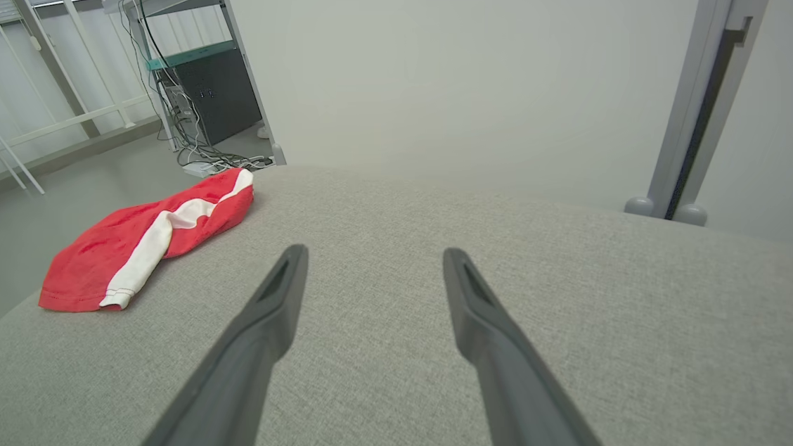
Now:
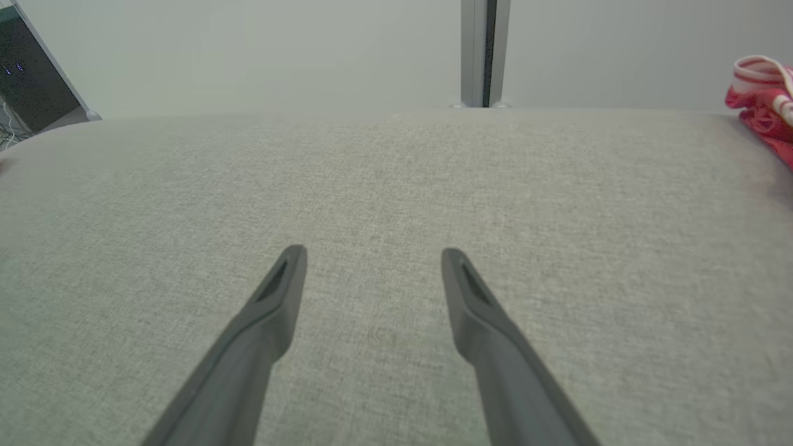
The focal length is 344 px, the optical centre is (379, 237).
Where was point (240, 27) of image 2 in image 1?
[433, 98]
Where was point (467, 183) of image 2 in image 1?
[756, 328]
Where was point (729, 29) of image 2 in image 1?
out of view
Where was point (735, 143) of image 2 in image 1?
out of view
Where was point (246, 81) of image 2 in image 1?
[424, 142]
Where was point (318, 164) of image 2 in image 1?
[580, 269]
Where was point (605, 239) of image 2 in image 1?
out of view
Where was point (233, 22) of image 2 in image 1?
[428, 93]
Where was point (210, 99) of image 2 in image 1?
[384, 151]
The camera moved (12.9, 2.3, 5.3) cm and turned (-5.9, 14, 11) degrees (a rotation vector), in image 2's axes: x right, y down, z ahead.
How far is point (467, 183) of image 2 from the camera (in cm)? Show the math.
Same point in image 1: (756, 328)
Lens distortion: too large to triangulate
Estimated depth ~ 19.7 cm
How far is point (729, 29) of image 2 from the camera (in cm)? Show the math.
Same point in image 1: out of view, so can't triangulate
Estimated depth ~ 38.6 cm
